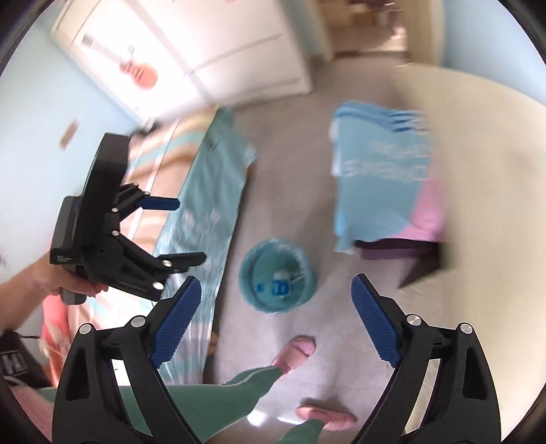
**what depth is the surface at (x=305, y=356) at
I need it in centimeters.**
Maybe 68.7 cm.

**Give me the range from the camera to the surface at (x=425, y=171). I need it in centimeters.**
Depth: 41.2 cm.

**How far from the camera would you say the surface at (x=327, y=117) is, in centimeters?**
111.2 cm.

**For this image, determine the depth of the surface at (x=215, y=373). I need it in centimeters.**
The camera is 77.1 cm from the surface at (x=215, y=373).

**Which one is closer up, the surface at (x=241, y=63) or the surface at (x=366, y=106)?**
The closer one is the surface at (x=366, y=106).

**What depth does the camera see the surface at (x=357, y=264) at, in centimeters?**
I'd estimate 76.4 cm.

